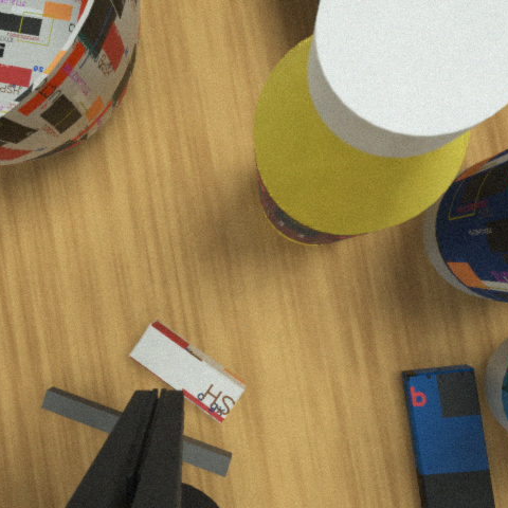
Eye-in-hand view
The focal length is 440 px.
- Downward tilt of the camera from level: 88°
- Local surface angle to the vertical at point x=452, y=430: 90°
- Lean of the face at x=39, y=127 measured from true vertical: 6°
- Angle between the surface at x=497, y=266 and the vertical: 0°
